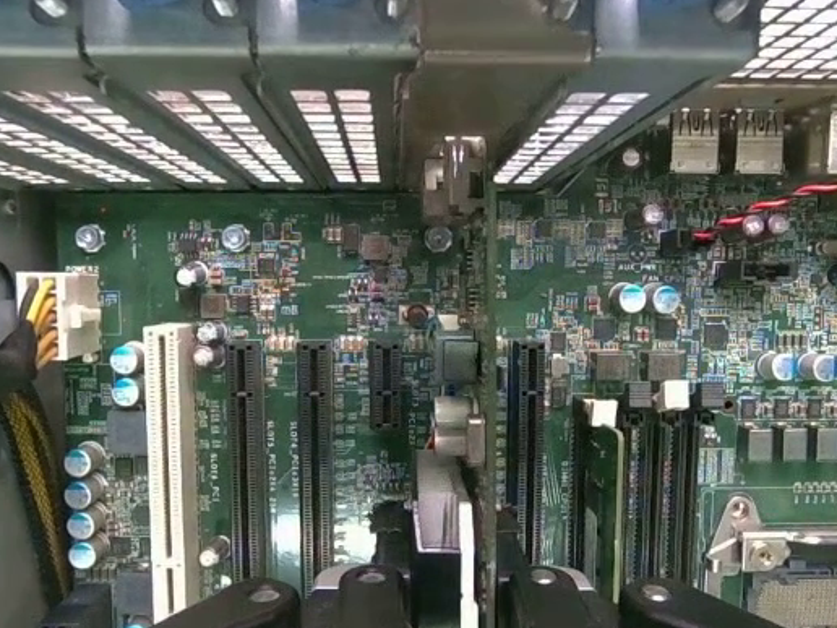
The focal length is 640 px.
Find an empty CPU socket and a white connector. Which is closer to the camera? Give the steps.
Empty CPU socket: pixel (829, 572), depth ≈ 19.4 cm
White connector: pixel (67, 312), depth ≈ 16.4 cm
Comparison: 16.4 < 19.4
Answer: white connector
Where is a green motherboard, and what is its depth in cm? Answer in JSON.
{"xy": [675, 361], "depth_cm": 18.5}
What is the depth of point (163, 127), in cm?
11.1
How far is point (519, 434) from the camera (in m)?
0.19
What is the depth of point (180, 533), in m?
0.18
